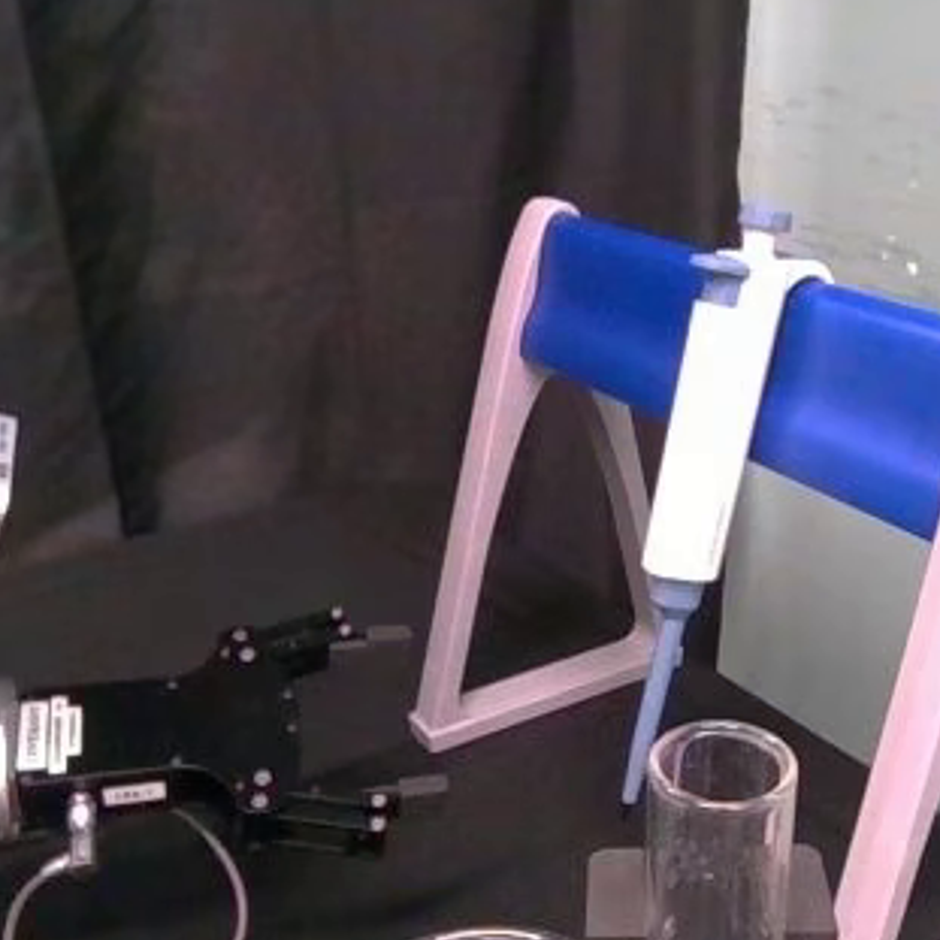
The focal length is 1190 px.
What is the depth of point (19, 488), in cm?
78.4
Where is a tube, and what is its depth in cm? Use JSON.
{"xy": [720, 775], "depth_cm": 14.4}
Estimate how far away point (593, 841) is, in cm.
55.9
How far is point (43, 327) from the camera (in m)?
0.750
